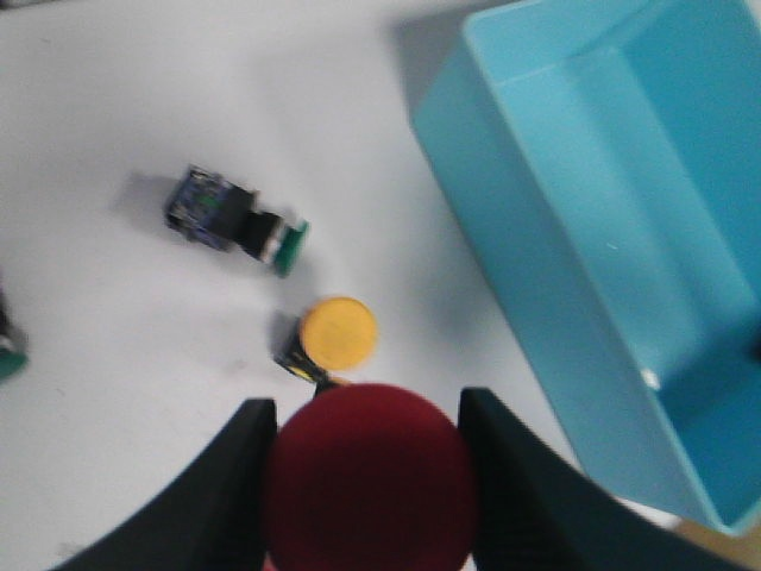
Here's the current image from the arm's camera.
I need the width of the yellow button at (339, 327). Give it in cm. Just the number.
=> 3.8
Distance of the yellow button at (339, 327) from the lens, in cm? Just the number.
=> 28.8
